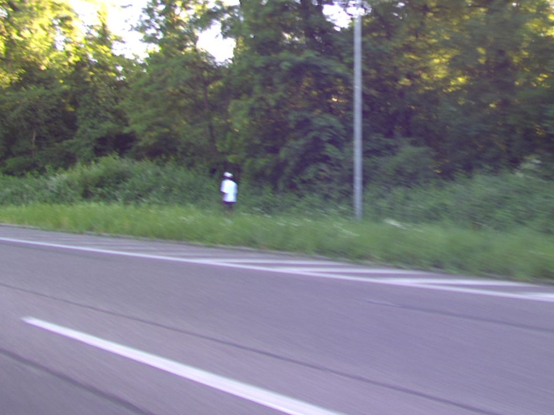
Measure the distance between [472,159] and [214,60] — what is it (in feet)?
46.3

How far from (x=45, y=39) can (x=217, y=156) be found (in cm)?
1539

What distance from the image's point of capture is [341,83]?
2251 centimetres

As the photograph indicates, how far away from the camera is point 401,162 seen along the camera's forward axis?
19.0 meters

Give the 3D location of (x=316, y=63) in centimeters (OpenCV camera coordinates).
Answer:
(145, -510, 2030)

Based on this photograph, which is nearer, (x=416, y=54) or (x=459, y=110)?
(x=459, y=110)

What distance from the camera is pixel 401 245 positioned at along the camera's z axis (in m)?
10.8

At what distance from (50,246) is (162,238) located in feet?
9.88

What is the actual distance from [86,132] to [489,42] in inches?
1004

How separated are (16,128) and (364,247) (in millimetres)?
39688

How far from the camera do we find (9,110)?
128 feet

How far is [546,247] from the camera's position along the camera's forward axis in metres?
9.06

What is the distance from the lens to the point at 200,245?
13494 millimetres

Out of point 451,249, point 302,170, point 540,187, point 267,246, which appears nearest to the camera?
point 451,249

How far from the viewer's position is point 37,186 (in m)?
32.1

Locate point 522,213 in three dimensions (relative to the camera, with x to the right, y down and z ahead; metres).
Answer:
(6.37, 0.17, 14.16)

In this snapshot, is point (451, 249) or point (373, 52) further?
point (373, 52)

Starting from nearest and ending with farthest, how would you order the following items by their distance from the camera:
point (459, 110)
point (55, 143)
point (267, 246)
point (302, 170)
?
point (267, 246), point (459, 110), point (302, 170), point (55, 143)

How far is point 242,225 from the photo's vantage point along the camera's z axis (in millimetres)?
14143

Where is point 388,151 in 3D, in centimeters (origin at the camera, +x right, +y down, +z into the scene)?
(413, -200, 2050)

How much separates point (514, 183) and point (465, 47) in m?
7.29

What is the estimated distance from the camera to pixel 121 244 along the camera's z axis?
1394cm
